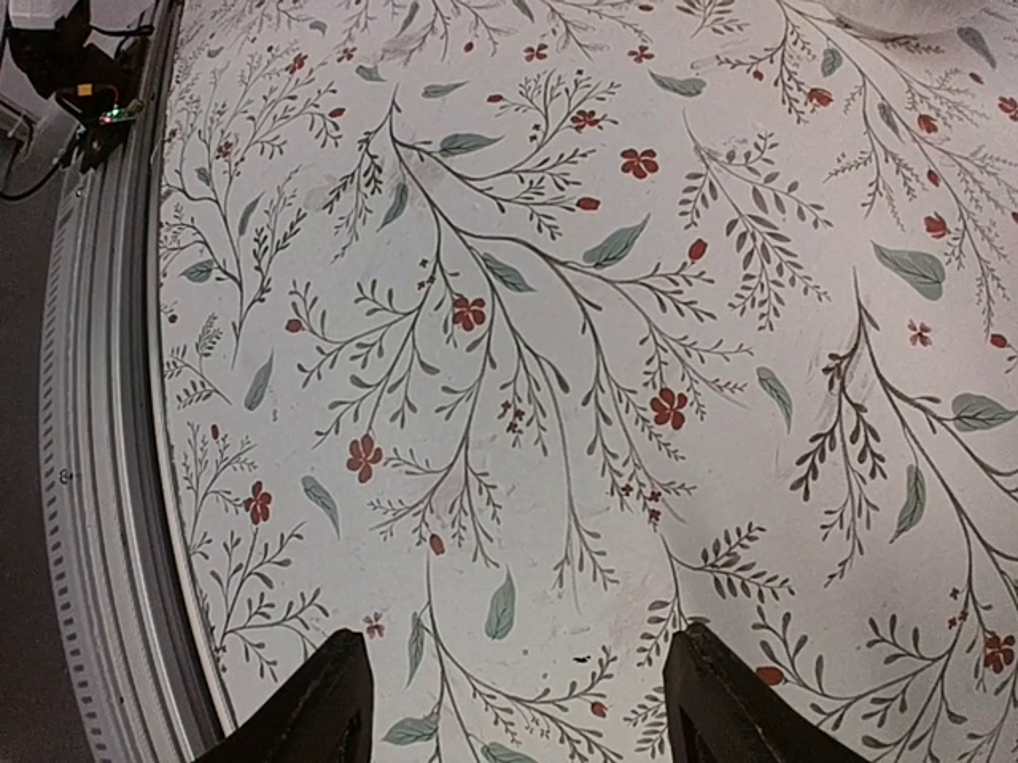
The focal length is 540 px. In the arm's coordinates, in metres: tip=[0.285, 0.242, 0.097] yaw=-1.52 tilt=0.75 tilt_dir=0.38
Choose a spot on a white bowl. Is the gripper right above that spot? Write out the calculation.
White bowl: pixel (902, 24)
Going straight down, the gripper lands at: (593, 592)
Error right in the image ~ 0.164 m
Error up in the image ~ 0.214 m
Image right, in the arm's axes = (cos(yaw), sin(yaw)) = (cos(-1.52), sin(-1.52)) = (0.051, -0.999)
Image up, in the arm's axes = (-sin(yaw), cos(yaw)) = (0.999, 0.051)
Move = error right * image right + error up * image up = 0.164 * (0.051, -0.999) + 0.214 * (0.999, 0.051) = (0.222, -0.153) m
New position = tip + move = (0.285, 0.242) + (0.222, -0.153) = (0.507, 0.089) m
Length of the move = sqrt(0.222**2 + (-0.153)**2) = 0.270 m
Lined up (within 0.02 m)? 0.270 >= 0.02, so no
